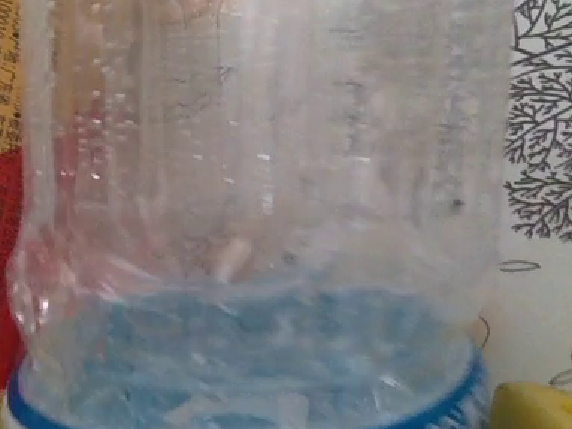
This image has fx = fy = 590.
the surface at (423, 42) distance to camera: 11.7 centimetres
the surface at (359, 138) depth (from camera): 11.9 centimetres
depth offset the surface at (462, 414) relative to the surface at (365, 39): -3.6 centimetres
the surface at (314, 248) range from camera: 11.8 centimetres
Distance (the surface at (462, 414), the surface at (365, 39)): 7.4 centimetres
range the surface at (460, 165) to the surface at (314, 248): 3.3 centimetres
